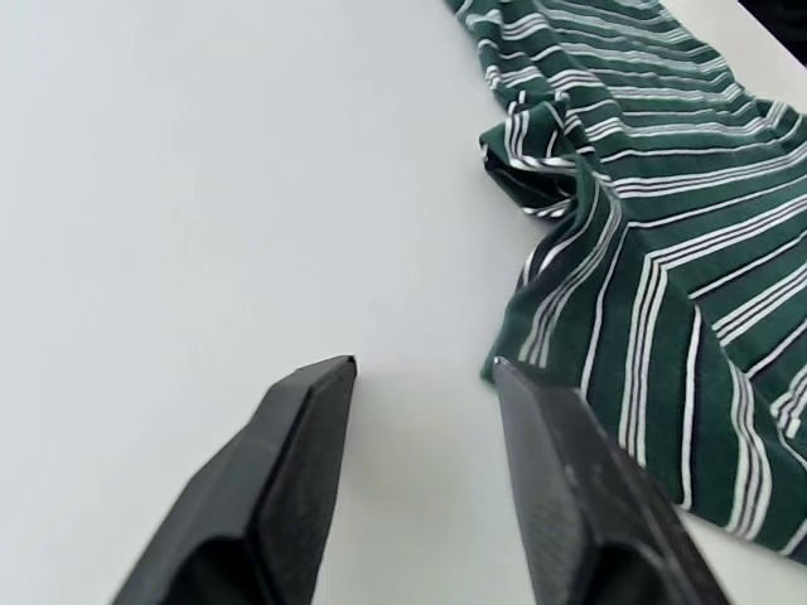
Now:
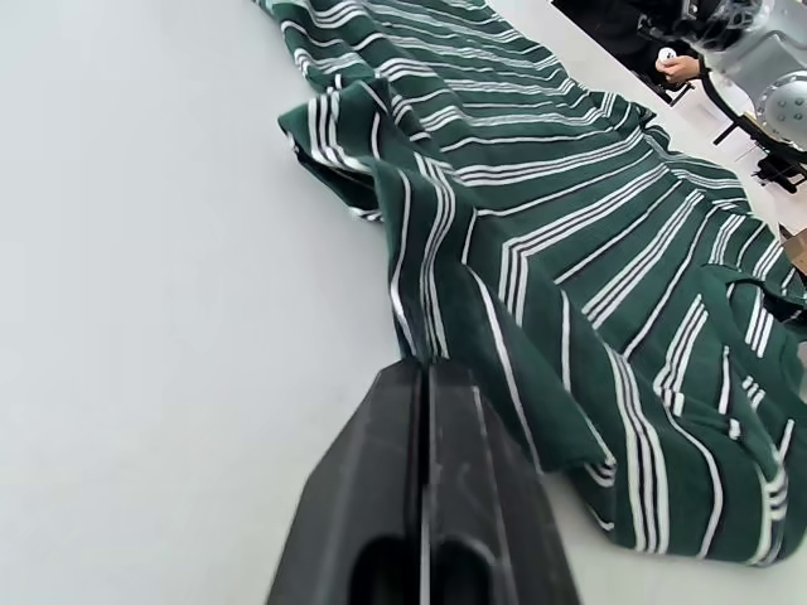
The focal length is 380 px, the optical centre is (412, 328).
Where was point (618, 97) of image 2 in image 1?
[788, 108]
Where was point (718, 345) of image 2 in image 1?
out of view
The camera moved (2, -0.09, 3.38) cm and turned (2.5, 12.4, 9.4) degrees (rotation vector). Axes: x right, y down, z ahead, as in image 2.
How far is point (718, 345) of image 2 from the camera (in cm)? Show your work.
Match in image 1: out of view, so can't triangulate
Depth by eye ≈ 18.3 cm
